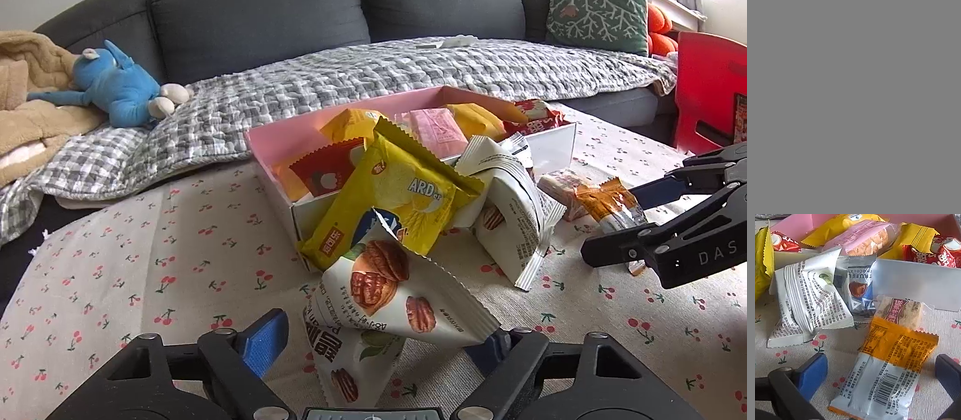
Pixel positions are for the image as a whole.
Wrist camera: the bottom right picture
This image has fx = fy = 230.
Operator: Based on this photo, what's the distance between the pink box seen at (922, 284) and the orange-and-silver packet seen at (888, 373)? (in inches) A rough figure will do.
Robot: ~4 inches
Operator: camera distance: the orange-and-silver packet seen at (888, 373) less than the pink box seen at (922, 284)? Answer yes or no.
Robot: yes
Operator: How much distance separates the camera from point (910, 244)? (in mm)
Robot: Around 227 millimetres.
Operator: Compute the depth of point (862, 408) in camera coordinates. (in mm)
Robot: Its depth is about 133 millimetres.
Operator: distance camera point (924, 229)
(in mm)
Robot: Close to 252 millimetres.
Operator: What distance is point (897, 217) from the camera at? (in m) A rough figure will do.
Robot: Around 0.34 metres.
